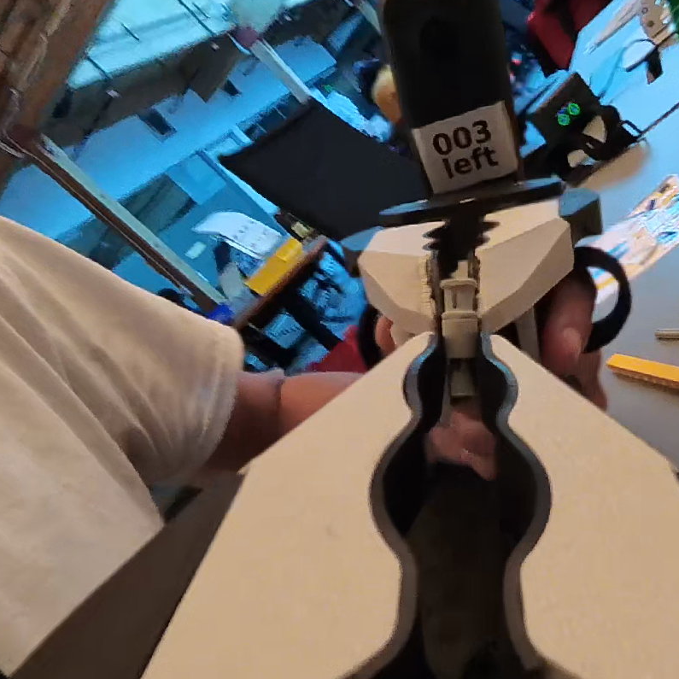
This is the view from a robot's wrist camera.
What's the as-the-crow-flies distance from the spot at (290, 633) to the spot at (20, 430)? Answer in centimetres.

Around 33 centimetres

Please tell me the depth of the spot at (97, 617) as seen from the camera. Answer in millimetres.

Around 78 millimetres

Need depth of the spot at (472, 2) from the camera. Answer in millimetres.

Around 259 millimetres

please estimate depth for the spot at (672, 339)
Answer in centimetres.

Around 34 centimetres

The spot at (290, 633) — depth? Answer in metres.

Around 0.07 metres

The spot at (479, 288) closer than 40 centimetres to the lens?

Yes

